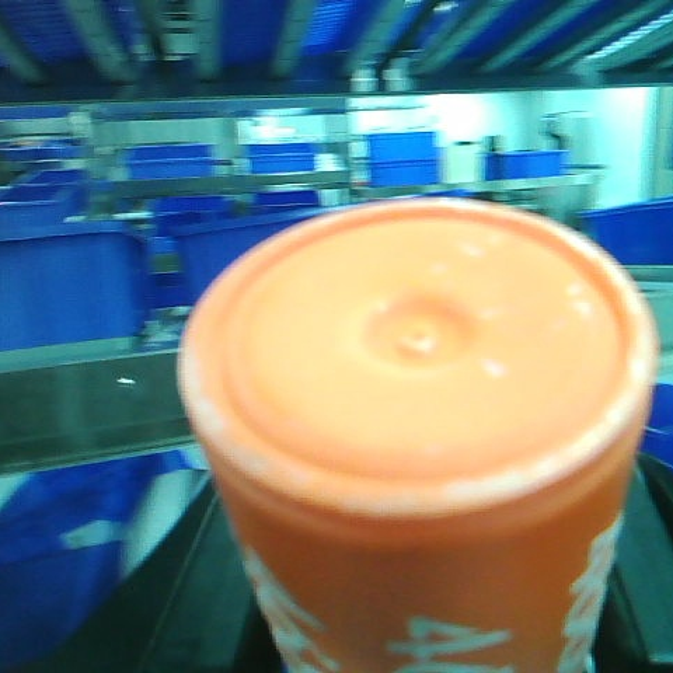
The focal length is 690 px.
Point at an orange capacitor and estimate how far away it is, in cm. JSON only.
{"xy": [417, 421], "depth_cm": 6.9}
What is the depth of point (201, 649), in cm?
7.5
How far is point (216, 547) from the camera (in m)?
0.088
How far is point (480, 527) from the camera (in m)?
0.065
